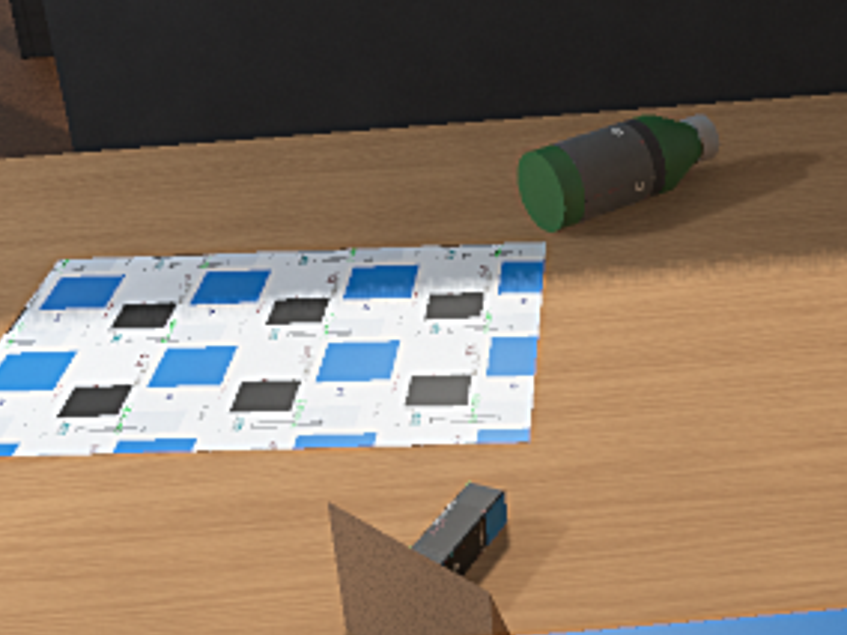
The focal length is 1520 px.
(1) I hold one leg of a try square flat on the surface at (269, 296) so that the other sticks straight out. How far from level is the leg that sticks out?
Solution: Roughly 90 deg.
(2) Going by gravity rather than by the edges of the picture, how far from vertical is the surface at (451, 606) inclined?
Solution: Roughly 0 deg.
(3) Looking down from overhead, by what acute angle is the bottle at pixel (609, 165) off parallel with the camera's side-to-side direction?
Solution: Roughly 30 deg.
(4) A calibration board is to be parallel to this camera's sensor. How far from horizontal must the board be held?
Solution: Roughly 61 deg.
